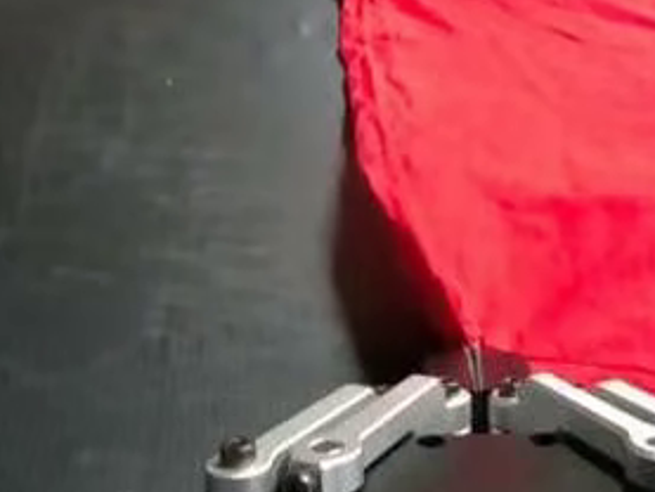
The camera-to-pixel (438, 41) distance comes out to 38.9 cm.
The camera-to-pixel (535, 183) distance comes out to 30.4 cm.
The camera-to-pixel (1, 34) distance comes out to 34.4 cm.
